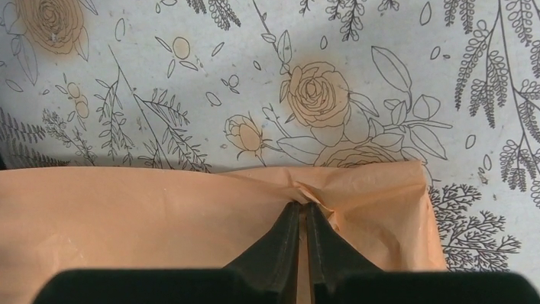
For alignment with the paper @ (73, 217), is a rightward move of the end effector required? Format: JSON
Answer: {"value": false}
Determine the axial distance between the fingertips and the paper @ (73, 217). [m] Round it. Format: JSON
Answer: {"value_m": 0.02}
